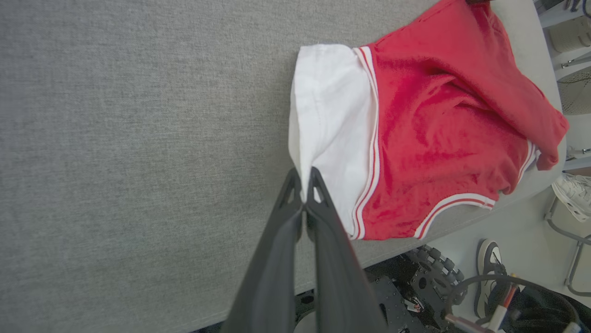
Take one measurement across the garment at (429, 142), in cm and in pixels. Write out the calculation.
Actual span ≈ 19.0 cm
Edges: (391, 33), (452, 205)
Span in pixels = sqrt((452 - 391)^2 + (205 - 33)^2) = 182 px
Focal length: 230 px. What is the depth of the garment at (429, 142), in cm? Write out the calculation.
Distance = focal length * actual span / span in pixels = 230 * 19.0 / 182 = 24.0 cm
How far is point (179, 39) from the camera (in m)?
0.144
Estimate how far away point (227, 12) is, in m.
0.156
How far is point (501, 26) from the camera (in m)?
0.300
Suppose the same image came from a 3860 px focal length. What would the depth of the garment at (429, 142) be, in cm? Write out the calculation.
Distance = focal length * actual span / span in pixels = 3860 * 19.0 / 182 = 403.0 cm
